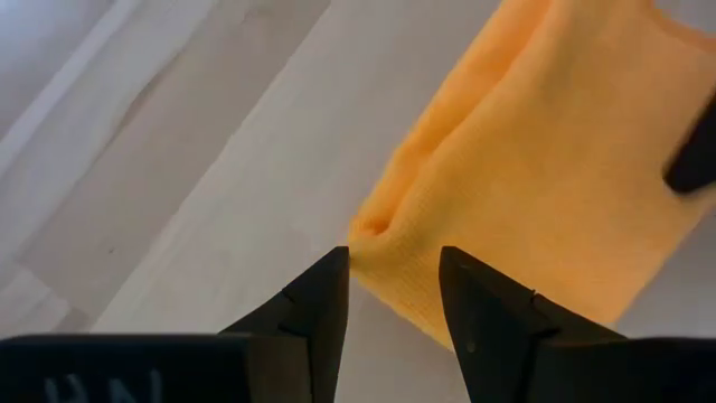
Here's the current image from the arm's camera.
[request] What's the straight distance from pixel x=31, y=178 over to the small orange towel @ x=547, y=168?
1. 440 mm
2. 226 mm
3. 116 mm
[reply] 2
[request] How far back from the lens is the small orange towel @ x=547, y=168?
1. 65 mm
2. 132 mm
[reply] 2
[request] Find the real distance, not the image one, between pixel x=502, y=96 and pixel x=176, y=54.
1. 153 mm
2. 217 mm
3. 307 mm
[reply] 1
